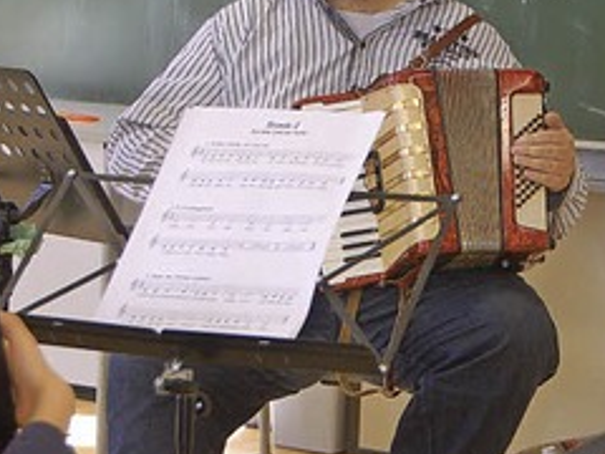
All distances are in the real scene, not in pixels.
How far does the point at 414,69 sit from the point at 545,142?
239 mm

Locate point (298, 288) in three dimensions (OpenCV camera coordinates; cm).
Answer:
(0, 7, 207)

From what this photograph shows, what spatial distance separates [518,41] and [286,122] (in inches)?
52.7

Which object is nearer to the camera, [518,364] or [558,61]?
[518,364]

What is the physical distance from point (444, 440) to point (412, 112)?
55 centimetres

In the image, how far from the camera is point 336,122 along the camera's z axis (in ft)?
7.15

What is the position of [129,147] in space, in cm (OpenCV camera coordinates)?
(-30, -14, 311)

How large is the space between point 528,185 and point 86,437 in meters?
1.65

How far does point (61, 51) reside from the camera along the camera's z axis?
13.2 ft

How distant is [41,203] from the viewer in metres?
2.35

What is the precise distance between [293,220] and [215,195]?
0.39 ft

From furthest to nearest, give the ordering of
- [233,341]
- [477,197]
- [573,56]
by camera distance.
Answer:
[573,56]
[477,197]
[233,341]

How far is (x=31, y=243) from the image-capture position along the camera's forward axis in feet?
7.33

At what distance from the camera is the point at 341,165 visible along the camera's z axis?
213cm

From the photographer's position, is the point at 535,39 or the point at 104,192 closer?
the point at 104,192

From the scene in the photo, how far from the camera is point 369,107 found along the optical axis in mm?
2732

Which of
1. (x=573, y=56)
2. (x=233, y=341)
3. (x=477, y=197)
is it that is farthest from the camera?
(x=573, y=56)

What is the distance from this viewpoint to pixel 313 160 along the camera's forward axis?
2.14m

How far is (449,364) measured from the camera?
284 cm

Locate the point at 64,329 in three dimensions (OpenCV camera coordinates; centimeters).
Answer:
(-28, 12, 209)

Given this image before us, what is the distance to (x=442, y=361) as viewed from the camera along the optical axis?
2850 millimetres

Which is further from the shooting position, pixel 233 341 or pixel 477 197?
pixel 477 197

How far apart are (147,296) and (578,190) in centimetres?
108
